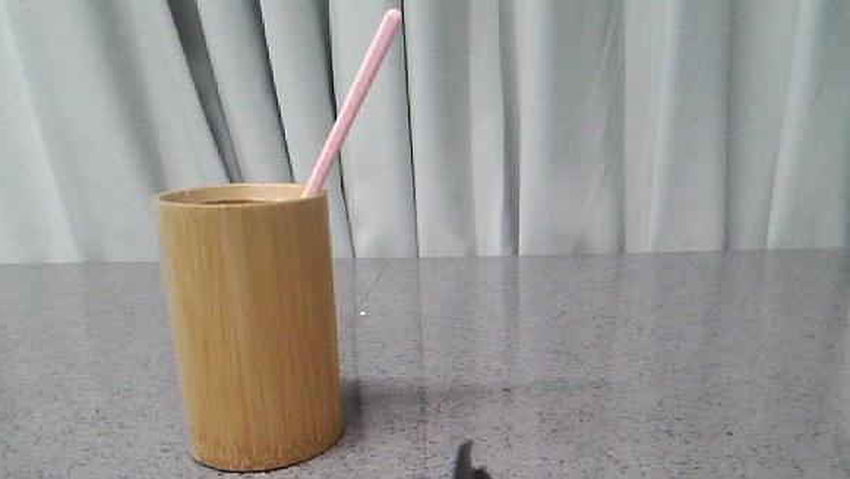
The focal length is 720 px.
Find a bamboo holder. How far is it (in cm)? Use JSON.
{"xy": [253, 327], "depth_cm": 33.1}
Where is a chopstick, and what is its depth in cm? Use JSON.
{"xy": [356, 98], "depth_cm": 33.6}
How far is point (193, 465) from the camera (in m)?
0.364
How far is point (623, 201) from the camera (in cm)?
76.3
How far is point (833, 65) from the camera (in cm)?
68.2
